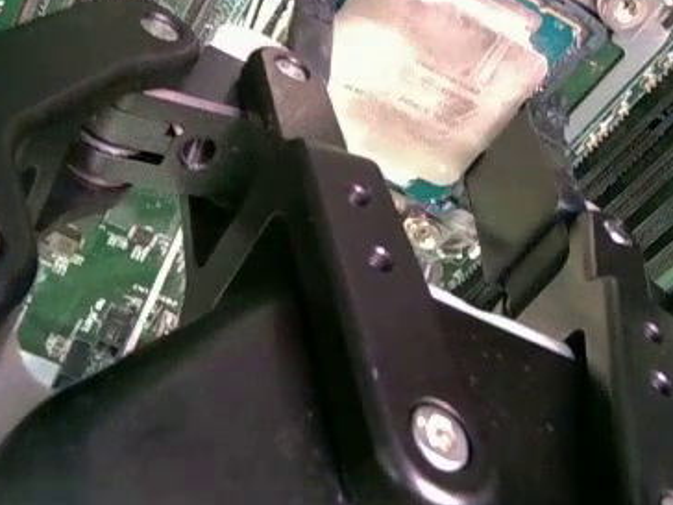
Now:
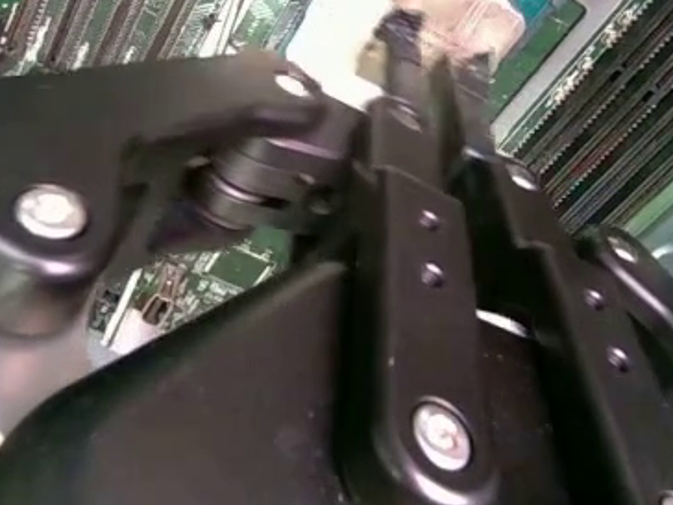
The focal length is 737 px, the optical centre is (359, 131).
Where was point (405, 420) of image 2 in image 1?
on the gripper
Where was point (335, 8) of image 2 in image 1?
[349, 51]
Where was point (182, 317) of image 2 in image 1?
hidden
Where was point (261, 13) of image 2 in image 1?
hidden
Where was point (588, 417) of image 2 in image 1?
on the gripper
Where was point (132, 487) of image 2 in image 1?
on the gripper
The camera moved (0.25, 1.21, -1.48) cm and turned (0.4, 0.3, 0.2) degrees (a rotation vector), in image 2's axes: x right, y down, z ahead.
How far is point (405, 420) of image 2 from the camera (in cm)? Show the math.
Match in image 1: it moves with the camera, so can't triangulate
Depth by eye ≈ 6.2 cm
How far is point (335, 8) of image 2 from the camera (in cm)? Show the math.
Match in image 1: (349, 51)
Lens distortion: small
Corrected for the turn = (349, 51) rotated by (-0.4, -0.3, -0.2) degrees = (345, 56)
Disparity in y = 56 - 8 = 48 px
Pixels from centre = 56 - 131 = -75 px
Depth = (focal length * move down - pixels from centre * move ahead) / disparity = (737 * 1.21 - (-75) * (-1.48)) / 48 = (891.77 - 111) / 48 = 780.77 / 48 = 16.3 cm
